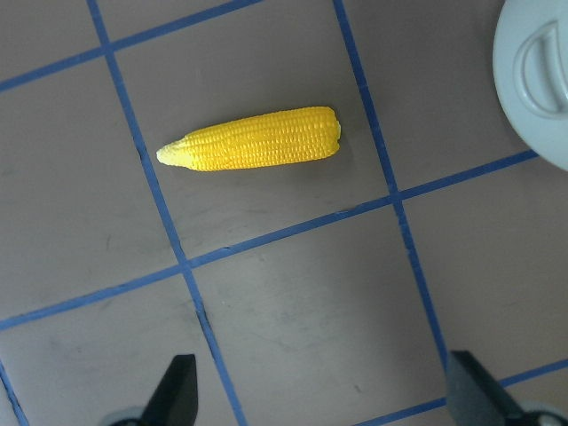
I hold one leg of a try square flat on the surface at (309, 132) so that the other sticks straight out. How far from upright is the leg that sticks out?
approximately 3°
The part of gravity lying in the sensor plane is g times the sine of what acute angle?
approximately 6°
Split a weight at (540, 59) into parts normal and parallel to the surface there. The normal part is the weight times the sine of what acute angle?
approximately 19°
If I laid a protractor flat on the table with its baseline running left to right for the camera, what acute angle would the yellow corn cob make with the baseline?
approximately 8°
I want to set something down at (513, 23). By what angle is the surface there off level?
approximately 89°
